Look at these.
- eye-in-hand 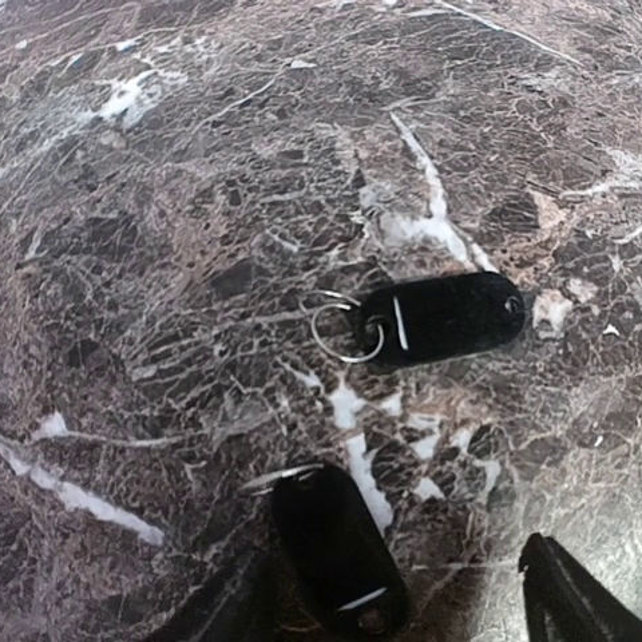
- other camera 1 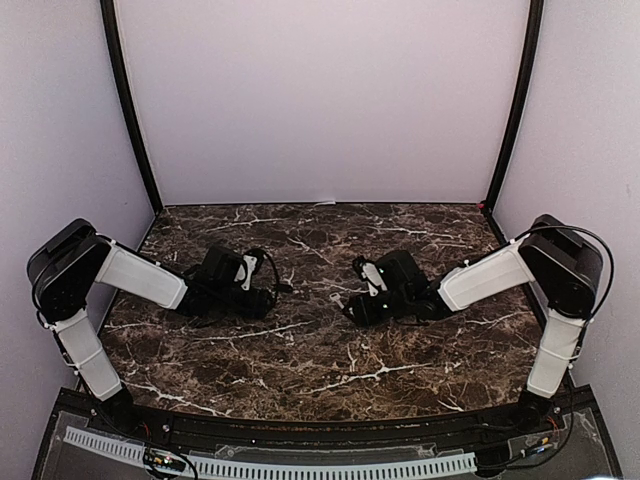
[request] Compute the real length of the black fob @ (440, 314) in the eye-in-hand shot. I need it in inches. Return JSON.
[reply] {"value_in": 2.3}
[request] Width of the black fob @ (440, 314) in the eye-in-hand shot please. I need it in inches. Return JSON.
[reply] {"value_in": 0.9}
